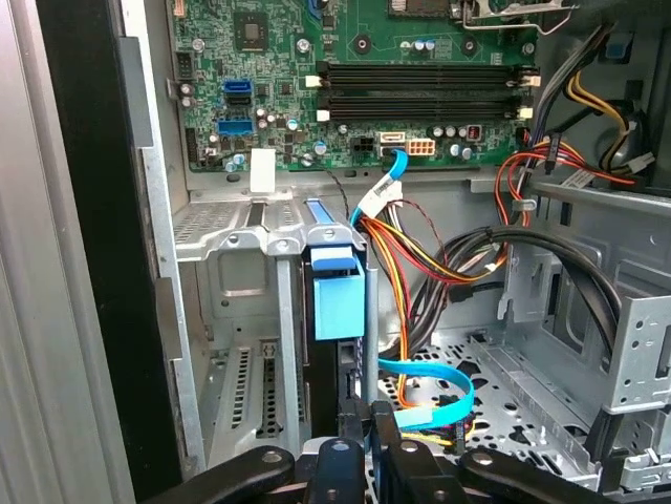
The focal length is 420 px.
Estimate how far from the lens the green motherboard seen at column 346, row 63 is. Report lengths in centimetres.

27.1 cm

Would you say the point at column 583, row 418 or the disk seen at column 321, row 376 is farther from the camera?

The point at column 583, row 418

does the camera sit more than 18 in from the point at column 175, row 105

No

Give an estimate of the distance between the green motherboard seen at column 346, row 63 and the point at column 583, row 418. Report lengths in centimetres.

27.3 cm

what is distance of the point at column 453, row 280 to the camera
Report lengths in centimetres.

25.7 cm

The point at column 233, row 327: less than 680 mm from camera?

Yes

